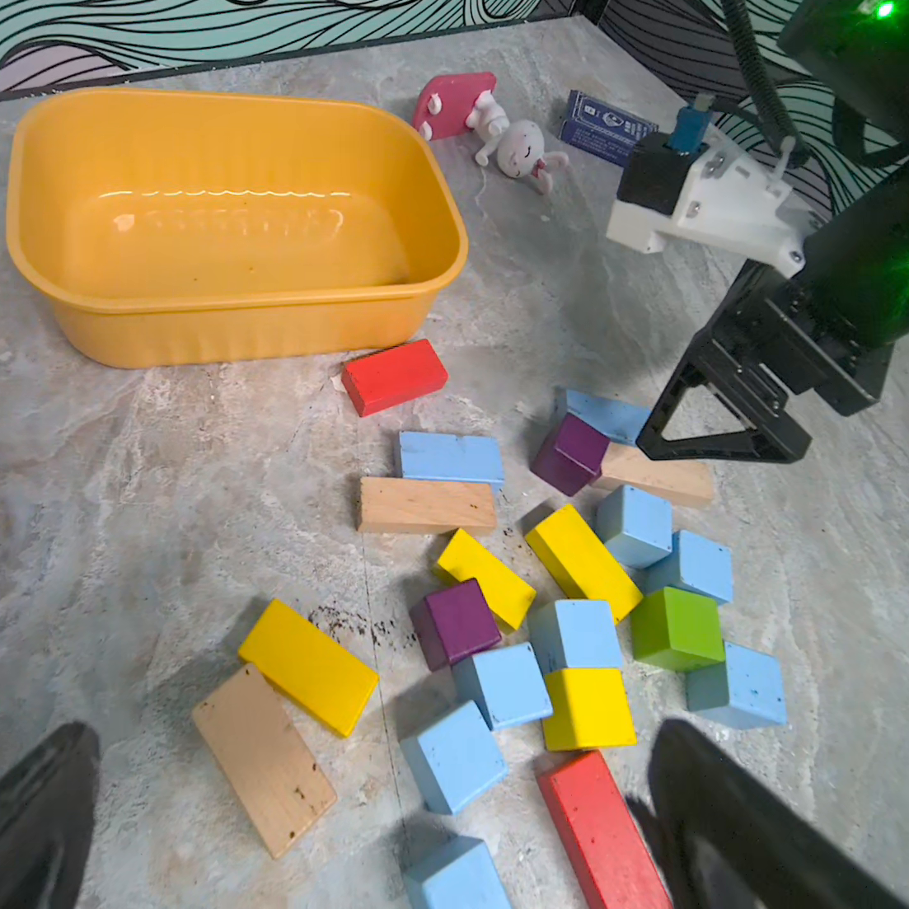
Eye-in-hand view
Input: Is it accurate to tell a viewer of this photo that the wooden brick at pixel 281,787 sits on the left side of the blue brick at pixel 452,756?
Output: Yes.
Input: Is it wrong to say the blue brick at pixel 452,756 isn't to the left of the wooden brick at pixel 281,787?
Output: No.
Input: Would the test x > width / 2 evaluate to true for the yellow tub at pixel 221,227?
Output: No.
